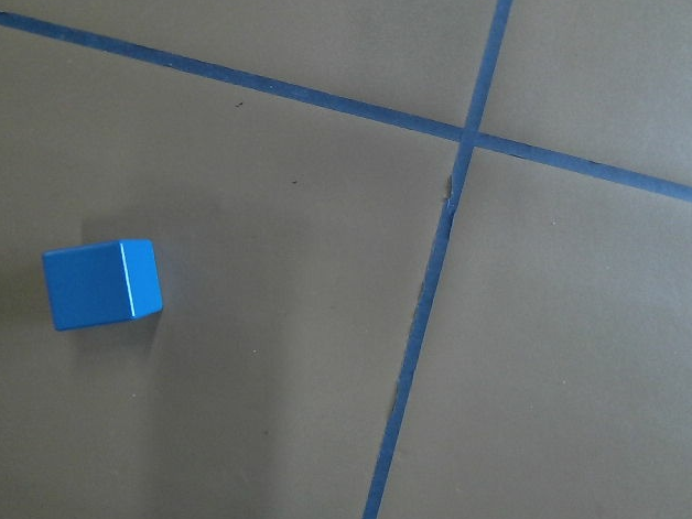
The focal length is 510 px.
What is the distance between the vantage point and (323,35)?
34.8cm

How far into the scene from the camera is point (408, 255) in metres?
0.355

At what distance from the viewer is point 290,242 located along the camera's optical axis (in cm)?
35.5

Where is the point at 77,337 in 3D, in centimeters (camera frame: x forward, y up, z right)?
(35.8, -5.5, -18.9)

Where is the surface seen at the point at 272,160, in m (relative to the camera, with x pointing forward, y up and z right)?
(0.352, 0.069, -0.051)

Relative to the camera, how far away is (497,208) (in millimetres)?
354

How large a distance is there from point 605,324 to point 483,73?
0.196 m

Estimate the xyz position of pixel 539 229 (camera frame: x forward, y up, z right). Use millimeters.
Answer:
(354, 21, 135)

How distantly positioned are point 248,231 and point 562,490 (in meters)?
0.291

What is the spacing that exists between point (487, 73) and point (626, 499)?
0.320 metres

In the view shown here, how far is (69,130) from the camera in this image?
0.351 meters

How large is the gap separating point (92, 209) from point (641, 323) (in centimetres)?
39.4

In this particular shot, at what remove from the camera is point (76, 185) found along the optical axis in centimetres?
35.3

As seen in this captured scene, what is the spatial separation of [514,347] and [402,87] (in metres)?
0.198

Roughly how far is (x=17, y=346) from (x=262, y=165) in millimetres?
215

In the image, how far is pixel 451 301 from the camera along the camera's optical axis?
0.357m

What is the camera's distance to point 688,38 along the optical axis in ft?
1.141

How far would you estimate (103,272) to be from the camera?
1.004 feet
